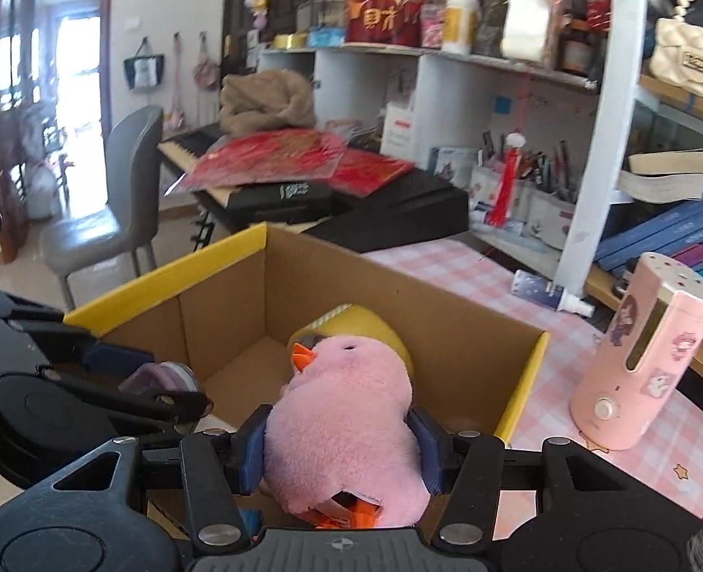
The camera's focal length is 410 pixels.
At what distance from the camera does the surface at column 344, row 404 appear?
A: 4.5 inches
B: 2.1 inches
C: 9.6 inches
-> A
At what distance from the camera does the surface at column 74, row 179 appear?
A: 156.0 inches
B: 103.8 inches
-> B
At what distance from the camera does the surface at column 197, row 339 appear?
A: 12.0 inches
B: 5.7 inches
C: 25.3 inches
-> A
At what distance from the camera does the surface at column 516, row 116 appear?
A: 31.6 inches
B: 66.7 inches
-> A
At what distance from the camera does the surface at column 57, row 44 appear?
A: 49.4 inches
B: 16.8 inches
C: 84.7 inches
D: 28.8 inches
-> C
At what distance from the camera does the surface at column 684, row 334 appear?
A: 4.4 inches
B: 9.1 inches
-> B
Straight-line distance, the surface at column 303, row 101 to the surface at column 516, row 116?
A: 33.2 inches
B: 53.0 inches
C: 13.1 inches
D: 20.9 inches
-> D
